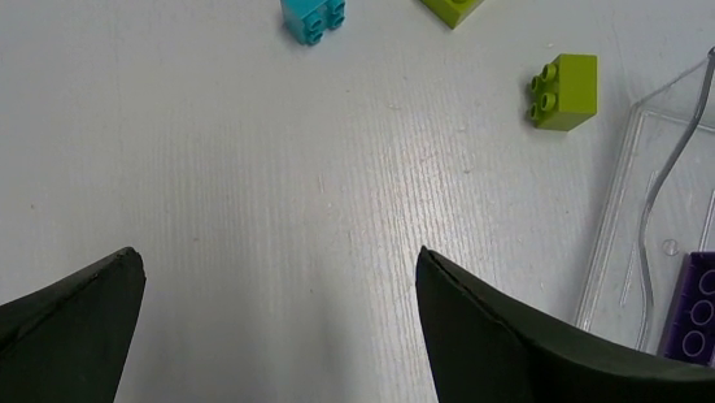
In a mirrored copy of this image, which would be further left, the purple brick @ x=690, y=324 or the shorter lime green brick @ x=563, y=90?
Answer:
The purple brick
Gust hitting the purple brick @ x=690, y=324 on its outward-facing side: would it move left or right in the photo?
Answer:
Left
